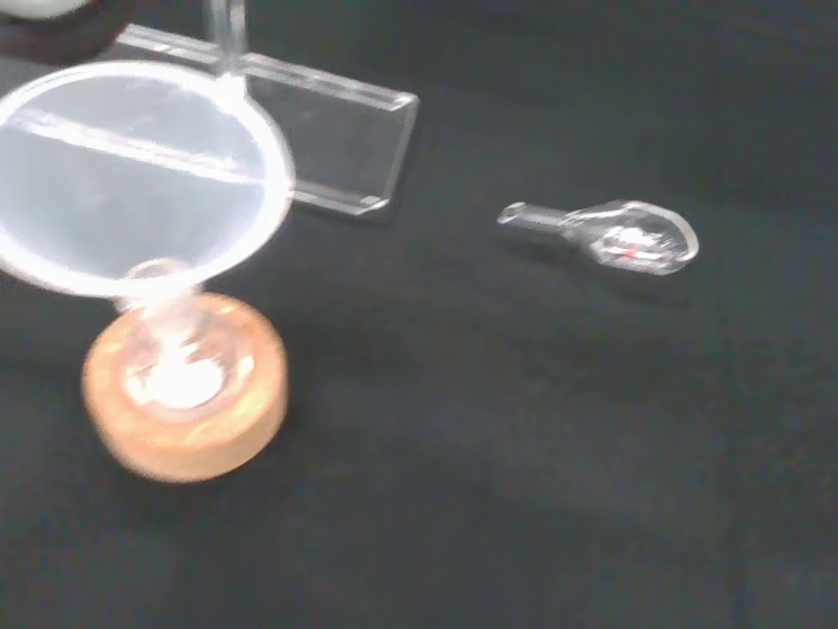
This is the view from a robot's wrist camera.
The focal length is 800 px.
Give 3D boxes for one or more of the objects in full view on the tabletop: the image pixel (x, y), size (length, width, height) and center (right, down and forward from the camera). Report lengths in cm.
1. round wooden stand: [220, 443]; [8.1, 6.7, 3.5]; [-9.8, 3.5, 34.6] cm

